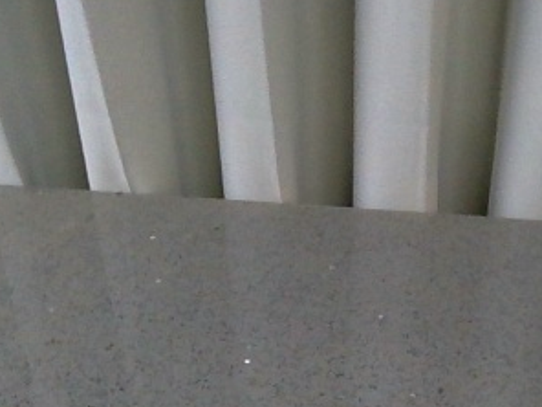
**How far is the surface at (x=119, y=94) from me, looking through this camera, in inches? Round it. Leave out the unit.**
27

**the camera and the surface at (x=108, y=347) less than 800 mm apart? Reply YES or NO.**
YES

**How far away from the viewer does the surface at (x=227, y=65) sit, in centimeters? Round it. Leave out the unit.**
66

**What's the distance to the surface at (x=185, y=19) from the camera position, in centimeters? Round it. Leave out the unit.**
69

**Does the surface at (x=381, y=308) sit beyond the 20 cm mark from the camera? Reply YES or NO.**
YES

